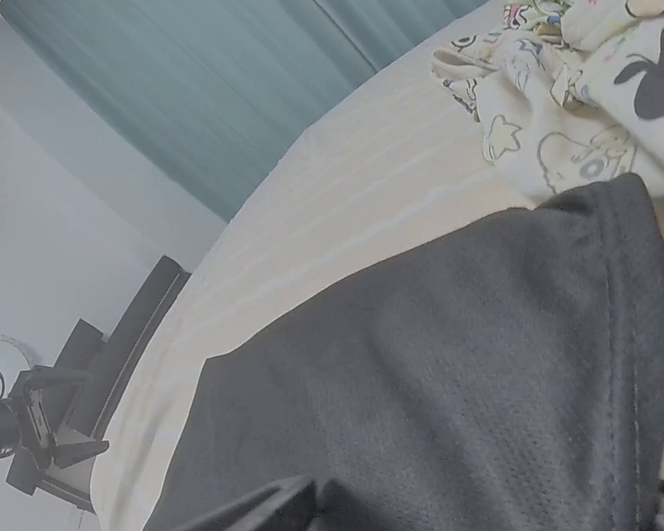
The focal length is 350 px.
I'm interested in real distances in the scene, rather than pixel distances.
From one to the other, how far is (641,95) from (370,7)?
1635mm

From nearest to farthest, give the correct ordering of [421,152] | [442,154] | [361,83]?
[442,154] → [421,152] → [361,83]

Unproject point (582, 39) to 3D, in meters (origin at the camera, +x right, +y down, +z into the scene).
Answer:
(0.113, -0.119, 0.127)

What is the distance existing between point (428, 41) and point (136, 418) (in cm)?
116.6

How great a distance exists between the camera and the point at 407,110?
1.433ft

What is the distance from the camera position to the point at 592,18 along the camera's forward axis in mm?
109

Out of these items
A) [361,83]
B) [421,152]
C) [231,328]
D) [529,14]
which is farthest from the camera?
[361,83]

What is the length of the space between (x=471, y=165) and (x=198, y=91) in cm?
213.7

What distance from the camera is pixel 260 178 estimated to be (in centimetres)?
226.8

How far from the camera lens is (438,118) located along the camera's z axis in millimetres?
323

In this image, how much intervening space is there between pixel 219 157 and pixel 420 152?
2.189m

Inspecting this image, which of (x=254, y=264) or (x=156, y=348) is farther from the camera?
(x=156, y=348)

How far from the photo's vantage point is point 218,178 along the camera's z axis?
2.393 m

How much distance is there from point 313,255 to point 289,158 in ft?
2.806

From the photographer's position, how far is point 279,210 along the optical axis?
595mm

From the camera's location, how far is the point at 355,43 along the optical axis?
4.792 feet

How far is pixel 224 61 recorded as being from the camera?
5.749 feet

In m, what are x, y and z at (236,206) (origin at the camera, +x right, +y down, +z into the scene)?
(-0.676, -0.413, 2.528)

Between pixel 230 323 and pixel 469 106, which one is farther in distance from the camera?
pixel 230 323

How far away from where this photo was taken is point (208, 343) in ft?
1.390

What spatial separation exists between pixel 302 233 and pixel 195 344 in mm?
227

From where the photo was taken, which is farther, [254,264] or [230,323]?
[254,264]

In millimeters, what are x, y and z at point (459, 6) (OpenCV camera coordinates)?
(429, -1067, 1179)
